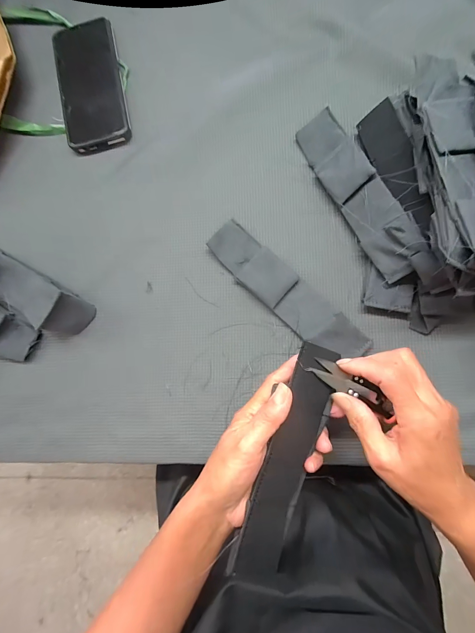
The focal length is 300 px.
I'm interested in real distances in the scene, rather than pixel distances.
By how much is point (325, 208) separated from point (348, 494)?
331 millimetres

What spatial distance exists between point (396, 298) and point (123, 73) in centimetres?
42.7

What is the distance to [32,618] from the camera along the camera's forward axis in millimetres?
1161

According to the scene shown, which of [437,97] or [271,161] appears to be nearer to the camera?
[437,97]

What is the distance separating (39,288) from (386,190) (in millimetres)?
368

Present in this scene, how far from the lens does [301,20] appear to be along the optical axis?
0.367m

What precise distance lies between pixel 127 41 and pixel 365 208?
37.4 centimetres

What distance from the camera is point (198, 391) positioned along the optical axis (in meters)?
0.324

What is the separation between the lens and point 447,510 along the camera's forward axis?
20.3 cm

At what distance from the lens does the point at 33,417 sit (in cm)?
32.6

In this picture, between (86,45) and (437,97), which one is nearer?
(437,97)

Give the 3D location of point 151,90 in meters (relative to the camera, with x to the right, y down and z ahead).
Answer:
(-0.110, -0.289, 0.378)

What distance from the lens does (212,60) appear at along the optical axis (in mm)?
385

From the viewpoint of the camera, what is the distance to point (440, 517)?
205mm

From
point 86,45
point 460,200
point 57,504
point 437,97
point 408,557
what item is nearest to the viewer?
point 460,200

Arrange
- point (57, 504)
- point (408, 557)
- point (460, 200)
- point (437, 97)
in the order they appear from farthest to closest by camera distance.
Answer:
point (57, 504) > point (408, 557) > point (437, 97) > point (460, 200)

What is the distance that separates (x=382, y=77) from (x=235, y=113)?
170mm

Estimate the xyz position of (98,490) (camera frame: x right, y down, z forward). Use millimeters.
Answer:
(-548, 686, 1163)

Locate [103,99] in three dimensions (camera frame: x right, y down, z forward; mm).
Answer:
(-166, -269, 366)

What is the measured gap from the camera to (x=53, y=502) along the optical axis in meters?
1.284

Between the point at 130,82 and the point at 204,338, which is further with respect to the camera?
the point at 130,82

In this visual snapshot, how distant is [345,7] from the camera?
0.352 meters

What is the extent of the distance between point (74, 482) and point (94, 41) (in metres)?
1.491
